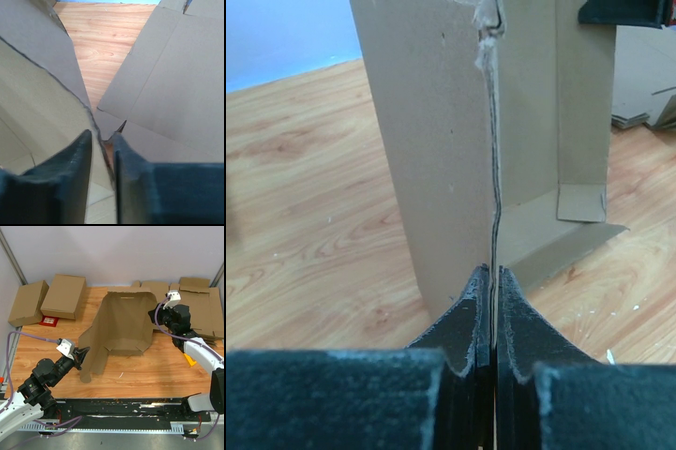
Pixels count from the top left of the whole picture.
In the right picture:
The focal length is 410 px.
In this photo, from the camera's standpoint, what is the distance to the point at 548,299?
393 mm

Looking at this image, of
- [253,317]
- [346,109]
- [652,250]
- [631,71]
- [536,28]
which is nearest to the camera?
[536,28]

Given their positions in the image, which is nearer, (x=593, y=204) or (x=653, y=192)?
(x=593, y=204)

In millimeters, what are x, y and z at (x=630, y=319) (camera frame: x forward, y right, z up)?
(377, 175, -92)

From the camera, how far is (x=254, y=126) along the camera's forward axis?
560 mm

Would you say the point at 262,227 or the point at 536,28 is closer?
the point at 536,28

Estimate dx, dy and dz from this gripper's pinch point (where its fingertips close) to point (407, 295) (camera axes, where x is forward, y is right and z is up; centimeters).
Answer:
(24.9, -5.7, -4.9)

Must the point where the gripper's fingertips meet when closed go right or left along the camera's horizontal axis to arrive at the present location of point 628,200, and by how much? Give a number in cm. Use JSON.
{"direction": "right", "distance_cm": 20.4}

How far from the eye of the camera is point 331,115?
0.576 m

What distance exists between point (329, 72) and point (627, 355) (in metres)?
0.576

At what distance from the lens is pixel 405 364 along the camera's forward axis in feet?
0.112

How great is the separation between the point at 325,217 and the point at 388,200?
69 millimetres

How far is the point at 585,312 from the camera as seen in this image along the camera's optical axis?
0.384m

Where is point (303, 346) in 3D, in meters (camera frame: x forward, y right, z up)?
(0.365, -0.127, -0.105)

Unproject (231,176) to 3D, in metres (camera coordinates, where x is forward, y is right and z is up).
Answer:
(0.499, -0.253, 0.056)

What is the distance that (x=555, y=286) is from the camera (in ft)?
1.320

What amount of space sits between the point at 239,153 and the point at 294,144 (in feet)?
0.205

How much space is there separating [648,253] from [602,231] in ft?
0.185

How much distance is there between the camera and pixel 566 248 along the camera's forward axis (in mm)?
426

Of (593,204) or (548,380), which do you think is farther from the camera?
(593,204)

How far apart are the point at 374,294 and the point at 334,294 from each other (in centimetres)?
3.7

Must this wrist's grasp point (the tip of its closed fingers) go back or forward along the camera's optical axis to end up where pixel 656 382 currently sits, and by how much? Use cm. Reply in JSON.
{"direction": "back", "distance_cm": 11.8}

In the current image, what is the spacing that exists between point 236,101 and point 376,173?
0.246 meters

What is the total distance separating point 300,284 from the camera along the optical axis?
40.6 centimetres

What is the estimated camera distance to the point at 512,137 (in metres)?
0.414

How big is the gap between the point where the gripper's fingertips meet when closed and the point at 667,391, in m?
0.118

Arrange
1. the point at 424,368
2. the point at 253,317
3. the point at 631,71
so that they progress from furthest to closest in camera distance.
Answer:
the point at 631,71 → the point at 253,317 → the point at 424,368
